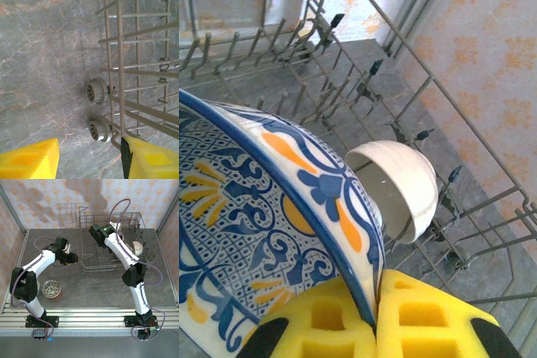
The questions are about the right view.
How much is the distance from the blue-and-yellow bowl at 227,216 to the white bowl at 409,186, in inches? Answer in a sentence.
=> The white bowl at 409,186 lies at a distance from the blue-and-yellow bowl at 227,216 of about 6.3 inches.
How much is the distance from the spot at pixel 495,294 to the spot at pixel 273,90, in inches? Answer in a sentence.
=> The spot at pixel 273,90 lies at a distance from the spot at pixel 495,294 of about 17.1 inches.
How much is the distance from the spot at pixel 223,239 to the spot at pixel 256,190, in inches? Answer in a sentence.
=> The spot at pixel 256,190 lies at a distance from the spot at pixel 223,239 of about 1.3 inches.
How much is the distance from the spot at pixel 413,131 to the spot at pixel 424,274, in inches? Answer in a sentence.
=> The spot at pixel 424,274 lies at a distance from the spot at pixel 413,131 of about 9.4 inches.
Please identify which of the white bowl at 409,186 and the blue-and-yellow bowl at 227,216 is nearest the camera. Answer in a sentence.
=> Of the blue-and-yellow bowl at 227,216 and the white bowl at 409,186, the one nearer the lens is the blue-and-yellow bowl.
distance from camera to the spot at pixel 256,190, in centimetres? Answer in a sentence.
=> From the lens, the spot at pixel 256,190 is about 13.5 centimetres away.
